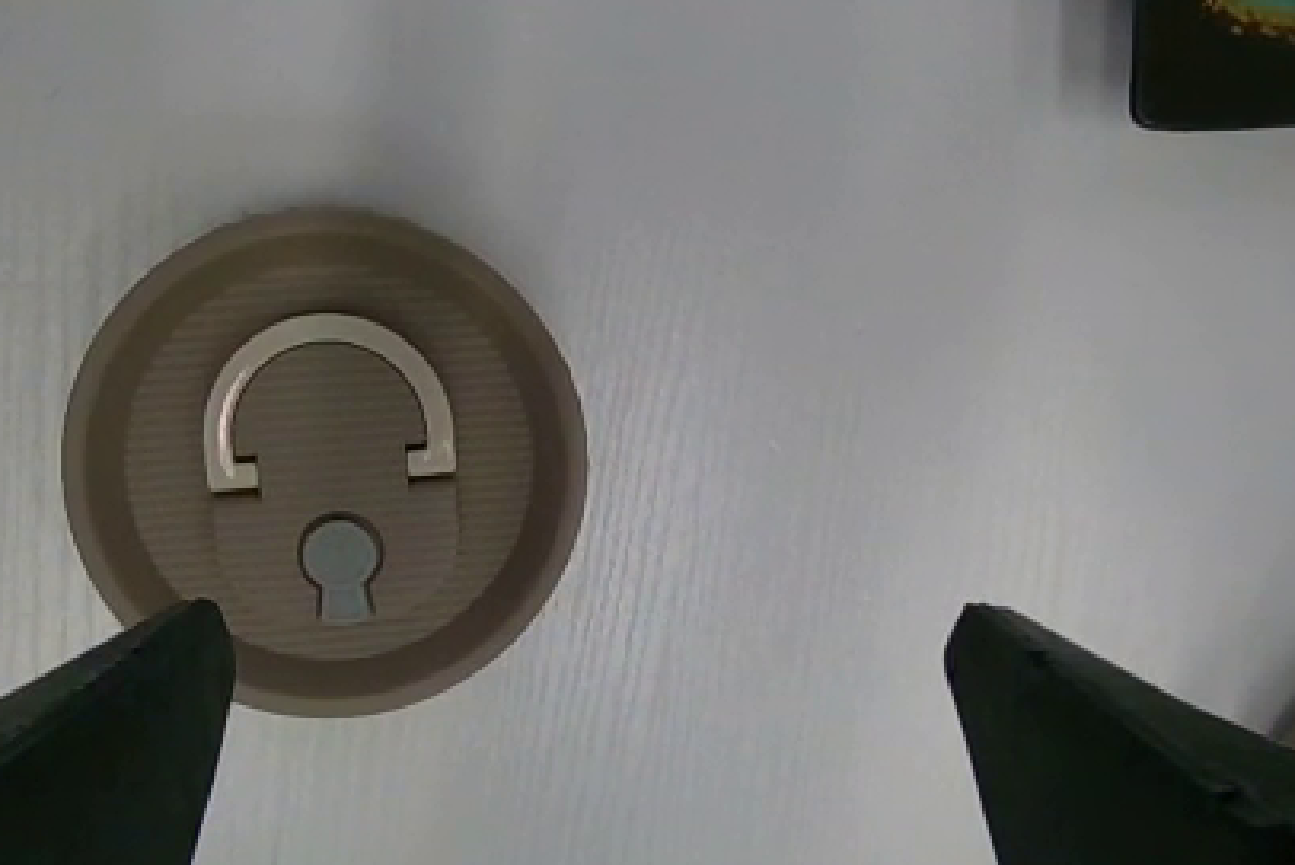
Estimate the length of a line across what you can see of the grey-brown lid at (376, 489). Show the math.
Physical span ≈ 11.4 cm
Endpoints: (116, 312), (540, 602)
Apparent span = √((540 − 116)² + (602 − 312)²) = 514 px
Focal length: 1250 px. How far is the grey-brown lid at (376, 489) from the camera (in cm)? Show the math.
Depth = focal length × physical span ÷ apparent span = 1250 × 11.4 ÷ 514 = 27.7 cm
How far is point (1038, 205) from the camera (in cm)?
31.6
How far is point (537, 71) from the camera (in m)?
0.287
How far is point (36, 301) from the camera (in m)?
0.275
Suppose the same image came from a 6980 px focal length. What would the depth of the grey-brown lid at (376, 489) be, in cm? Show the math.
Depth = focal length × physical span ÷ apparent span = 6980 × 11.4 ÷ 514 = 154.8 cm
